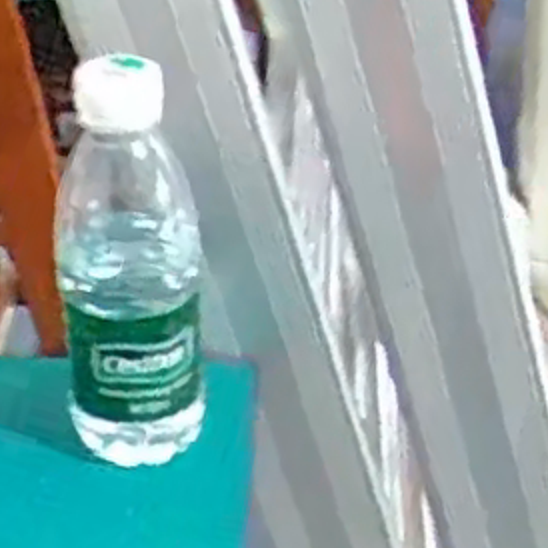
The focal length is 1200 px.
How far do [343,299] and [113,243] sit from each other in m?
0.14

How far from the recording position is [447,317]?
1.01 m

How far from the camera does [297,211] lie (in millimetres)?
578

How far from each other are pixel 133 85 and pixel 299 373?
0.21 meters

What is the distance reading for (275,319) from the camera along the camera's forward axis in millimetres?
594

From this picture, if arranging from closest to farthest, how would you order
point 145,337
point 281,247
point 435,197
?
point 145,337
point 281,247
point 435,197

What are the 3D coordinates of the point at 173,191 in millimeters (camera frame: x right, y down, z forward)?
(-43, -35, 505)

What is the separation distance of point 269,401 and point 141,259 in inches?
5.54

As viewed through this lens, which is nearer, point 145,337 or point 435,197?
point 145,337

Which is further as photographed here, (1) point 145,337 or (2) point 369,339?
(2) point 369,339

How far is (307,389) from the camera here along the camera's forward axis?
0.62 metres

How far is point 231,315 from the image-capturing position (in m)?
0.58

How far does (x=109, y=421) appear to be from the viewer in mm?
512

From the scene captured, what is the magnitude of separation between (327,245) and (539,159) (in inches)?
33.39

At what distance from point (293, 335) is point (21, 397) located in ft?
0.45

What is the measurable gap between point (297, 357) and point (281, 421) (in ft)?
0.13

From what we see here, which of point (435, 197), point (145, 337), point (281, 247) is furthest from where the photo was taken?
point (435, 197)

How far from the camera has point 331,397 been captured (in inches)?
24.55

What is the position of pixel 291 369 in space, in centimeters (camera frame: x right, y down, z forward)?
(0.8, 4.8, 61.1)

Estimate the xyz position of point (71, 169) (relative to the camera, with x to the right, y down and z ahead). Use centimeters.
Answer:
(-8.0, -4.2, 46.8)

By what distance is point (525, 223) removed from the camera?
1.44 metres

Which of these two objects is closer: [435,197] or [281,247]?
[281,247]

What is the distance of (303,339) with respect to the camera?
1.984 feet
